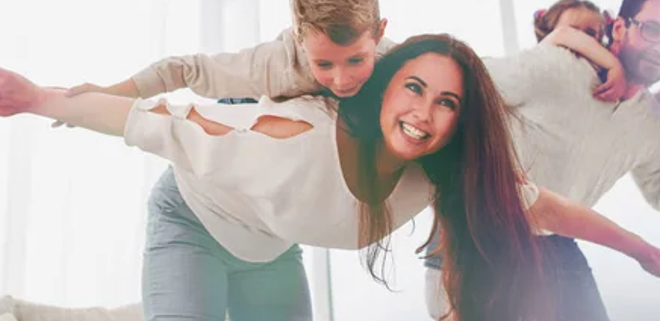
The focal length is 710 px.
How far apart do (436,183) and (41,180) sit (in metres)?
1.41

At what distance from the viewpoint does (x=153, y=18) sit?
216 cm

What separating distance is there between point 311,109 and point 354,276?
835 millimetres

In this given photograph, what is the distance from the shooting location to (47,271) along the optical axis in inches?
82.7

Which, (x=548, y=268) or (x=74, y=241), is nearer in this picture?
(x=548, y=268)

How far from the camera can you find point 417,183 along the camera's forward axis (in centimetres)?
109

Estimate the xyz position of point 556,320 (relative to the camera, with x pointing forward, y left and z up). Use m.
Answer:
(1.37, -0.44, -0.31)

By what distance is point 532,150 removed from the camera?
1.39m

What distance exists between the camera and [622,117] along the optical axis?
1443 mm

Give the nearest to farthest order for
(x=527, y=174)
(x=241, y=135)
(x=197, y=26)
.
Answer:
(x=241, y=135)
(x=527, y=174)
(x=197, y=26)

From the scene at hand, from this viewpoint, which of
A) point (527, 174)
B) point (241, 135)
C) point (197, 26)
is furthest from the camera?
point (197, 26)

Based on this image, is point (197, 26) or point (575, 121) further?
point (197, 26)

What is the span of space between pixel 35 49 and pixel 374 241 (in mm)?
1369

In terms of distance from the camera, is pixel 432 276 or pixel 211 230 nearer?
pixel 211 230

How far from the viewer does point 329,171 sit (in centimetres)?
102

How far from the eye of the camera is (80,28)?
2.12 meters

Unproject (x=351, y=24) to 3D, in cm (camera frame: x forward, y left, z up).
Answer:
(99, -3, 19)

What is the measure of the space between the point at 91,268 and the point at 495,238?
4.85ft

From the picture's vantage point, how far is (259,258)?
1.14 metres

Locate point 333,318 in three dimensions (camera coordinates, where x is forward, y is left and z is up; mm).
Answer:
(1782, -10, -398)

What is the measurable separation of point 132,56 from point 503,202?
1.42m

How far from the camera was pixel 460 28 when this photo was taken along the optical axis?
175 centimetres

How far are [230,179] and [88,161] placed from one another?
4.16 feet
